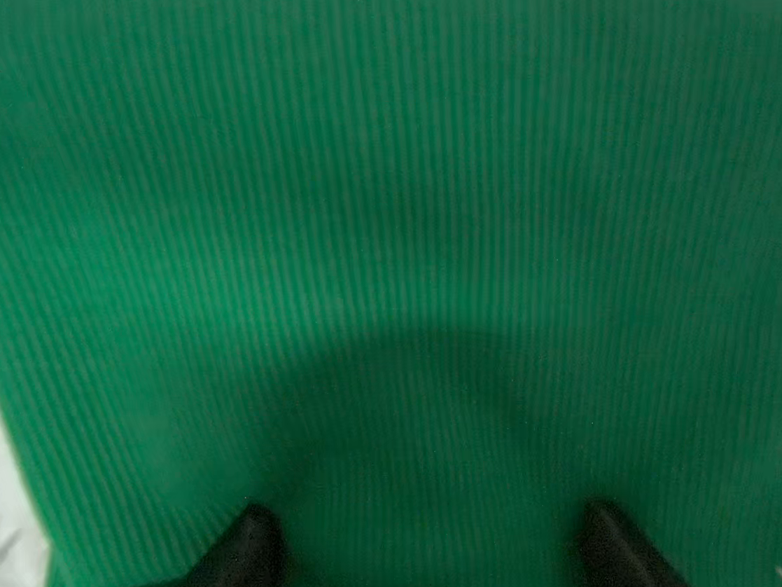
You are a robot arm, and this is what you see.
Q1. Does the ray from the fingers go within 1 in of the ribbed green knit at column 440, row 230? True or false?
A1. False

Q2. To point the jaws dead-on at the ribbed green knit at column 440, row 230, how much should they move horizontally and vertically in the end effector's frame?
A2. Right 0.1 in and up 2.2 in

